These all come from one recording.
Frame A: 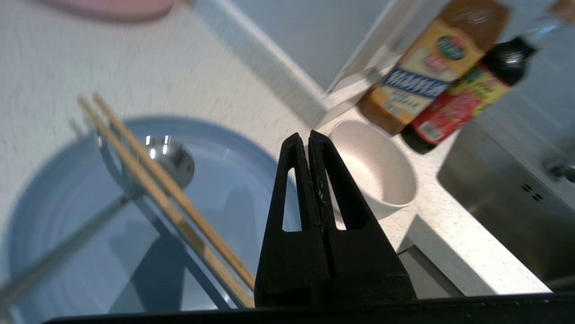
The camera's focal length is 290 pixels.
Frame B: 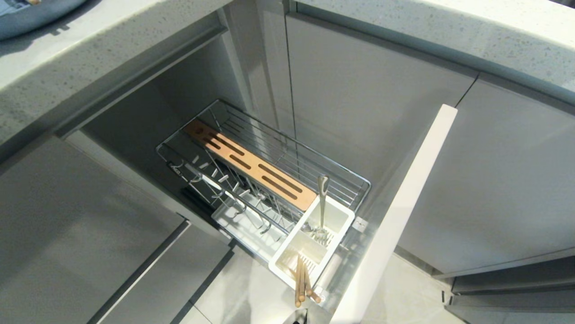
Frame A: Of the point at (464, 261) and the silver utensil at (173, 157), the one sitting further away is the point at (464, 261).
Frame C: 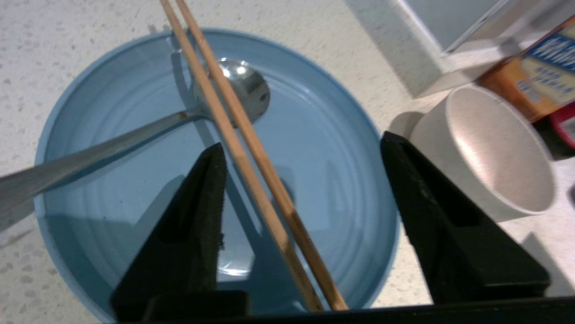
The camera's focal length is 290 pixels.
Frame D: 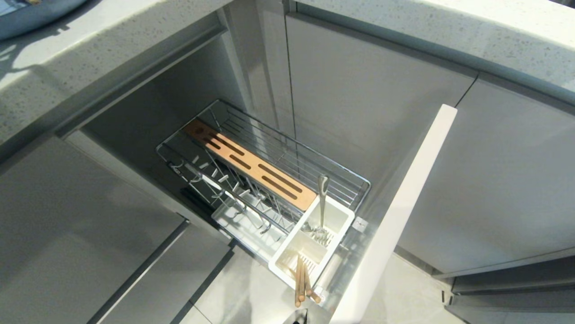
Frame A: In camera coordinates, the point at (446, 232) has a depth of 38.8 centimeters.
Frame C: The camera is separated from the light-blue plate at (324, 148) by 21.7 centimeters.
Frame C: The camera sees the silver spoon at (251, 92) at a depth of 20.2 centimeters.
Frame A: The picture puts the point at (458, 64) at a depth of 34.8 centimeters.
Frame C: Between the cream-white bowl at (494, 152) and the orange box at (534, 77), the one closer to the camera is the cream-white bowl.
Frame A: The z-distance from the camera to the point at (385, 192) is 34.0 centimeters.
